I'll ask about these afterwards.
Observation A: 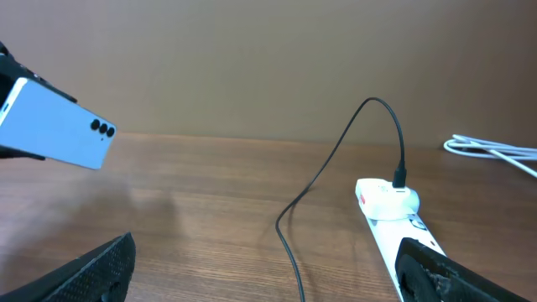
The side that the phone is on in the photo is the left.
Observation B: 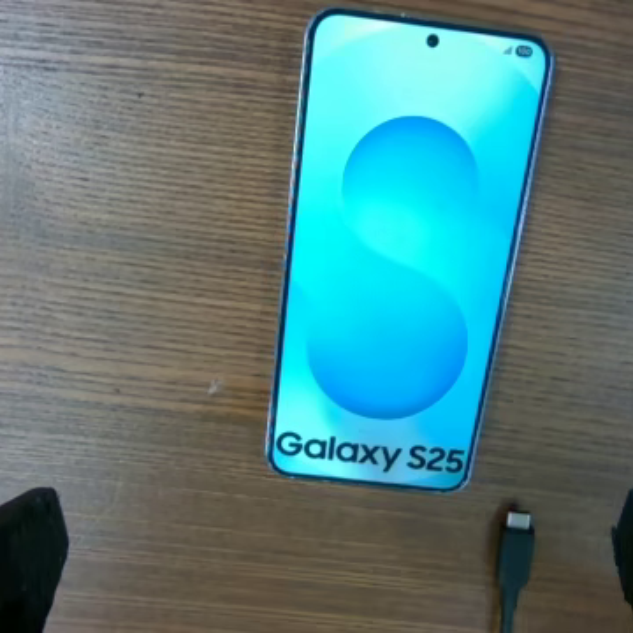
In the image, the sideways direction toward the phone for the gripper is right.
